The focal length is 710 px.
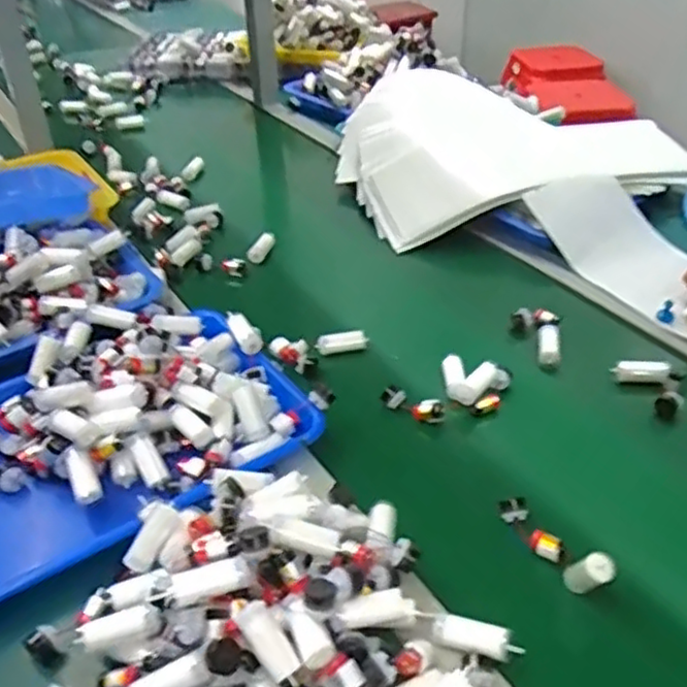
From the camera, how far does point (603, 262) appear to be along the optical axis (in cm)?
91.8

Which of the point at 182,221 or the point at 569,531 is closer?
the point at 569,531

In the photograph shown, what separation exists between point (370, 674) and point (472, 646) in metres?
0.080

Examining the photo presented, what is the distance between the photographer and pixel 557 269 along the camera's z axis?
0.938m

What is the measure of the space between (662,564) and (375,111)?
2.849ft

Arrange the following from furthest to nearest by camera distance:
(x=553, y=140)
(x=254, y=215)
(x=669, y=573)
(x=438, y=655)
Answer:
(x=254, y=215) → (x=553, y=140) → (x=669, y=573) → (x=438, y=655)

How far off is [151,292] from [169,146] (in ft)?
2.718

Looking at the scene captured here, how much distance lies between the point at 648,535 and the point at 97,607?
45.6 cm

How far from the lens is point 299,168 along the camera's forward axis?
60.87 inches

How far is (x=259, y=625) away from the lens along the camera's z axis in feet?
1.434

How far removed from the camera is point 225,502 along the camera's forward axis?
52.5 centimetres

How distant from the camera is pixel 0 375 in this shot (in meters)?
0.731

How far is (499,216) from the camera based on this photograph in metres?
0.974

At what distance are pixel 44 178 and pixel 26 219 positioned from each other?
10.90 inches

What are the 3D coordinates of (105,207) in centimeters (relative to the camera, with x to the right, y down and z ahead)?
(-34.8, -19.8, 104.0)

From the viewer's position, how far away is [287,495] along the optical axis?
543 mm

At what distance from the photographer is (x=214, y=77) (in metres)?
1.662

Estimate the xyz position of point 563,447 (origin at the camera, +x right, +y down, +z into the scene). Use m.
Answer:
(0.216, 0.102, 0.696)

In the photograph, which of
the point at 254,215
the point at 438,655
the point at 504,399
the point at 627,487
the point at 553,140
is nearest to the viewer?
the point at 438,655

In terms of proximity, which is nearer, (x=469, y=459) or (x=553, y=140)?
(x=469, y=459)

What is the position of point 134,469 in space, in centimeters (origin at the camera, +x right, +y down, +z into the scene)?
(-18.1, 11.0, 61.7)

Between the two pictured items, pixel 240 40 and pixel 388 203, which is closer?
pixel 388 203

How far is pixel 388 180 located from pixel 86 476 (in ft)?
2.119
